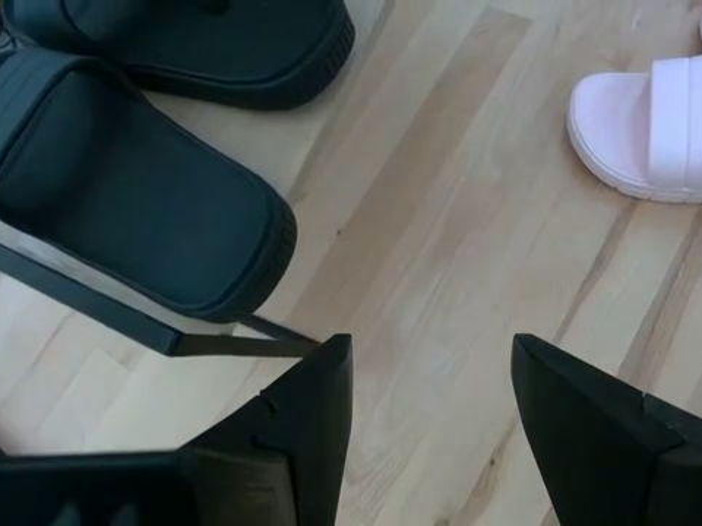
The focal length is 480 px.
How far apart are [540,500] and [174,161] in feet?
1.003

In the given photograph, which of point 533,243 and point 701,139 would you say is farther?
point 533,243

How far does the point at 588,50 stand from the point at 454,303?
26.1cm

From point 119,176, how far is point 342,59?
12.9 centimetres

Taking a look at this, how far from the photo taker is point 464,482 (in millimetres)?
320

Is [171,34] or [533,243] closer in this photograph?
[171,34]

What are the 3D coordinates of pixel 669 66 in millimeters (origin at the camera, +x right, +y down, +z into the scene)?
(226, -140, 318)

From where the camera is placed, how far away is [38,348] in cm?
44.2

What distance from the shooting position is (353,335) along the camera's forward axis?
0.373 metres

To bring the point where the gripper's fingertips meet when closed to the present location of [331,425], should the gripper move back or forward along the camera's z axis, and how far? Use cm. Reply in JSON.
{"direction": "back", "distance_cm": 2.8}

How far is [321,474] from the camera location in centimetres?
7.5

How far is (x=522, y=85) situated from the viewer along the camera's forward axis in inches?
16.12

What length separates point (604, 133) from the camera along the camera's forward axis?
13.71 inches

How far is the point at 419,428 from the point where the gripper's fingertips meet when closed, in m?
0.253

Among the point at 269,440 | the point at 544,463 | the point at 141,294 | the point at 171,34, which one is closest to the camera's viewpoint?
the point at 269,440

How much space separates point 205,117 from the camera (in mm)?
259

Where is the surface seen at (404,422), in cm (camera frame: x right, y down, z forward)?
(4.0, 11.7, 34.3)

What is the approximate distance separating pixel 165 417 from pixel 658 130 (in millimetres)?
430

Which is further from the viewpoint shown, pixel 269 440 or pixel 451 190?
pixel 451 190

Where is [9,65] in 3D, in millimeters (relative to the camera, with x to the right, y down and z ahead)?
(-174, -101, 255)

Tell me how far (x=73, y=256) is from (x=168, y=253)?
5.9 centimetres

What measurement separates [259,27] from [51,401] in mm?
363

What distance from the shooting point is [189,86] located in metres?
0.256

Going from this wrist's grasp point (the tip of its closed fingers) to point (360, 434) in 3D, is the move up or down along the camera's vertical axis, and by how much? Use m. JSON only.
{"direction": "down", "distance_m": 0.107}

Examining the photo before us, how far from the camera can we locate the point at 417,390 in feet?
1.138

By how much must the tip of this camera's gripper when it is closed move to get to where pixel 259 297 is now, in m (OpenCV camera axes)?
(-0.061, -0.004, 0.118)

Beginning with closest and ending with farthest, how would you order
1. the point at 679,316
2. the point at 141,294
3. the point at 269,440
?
the point at 269,440 → the point at 141,294 → the point at 679,316
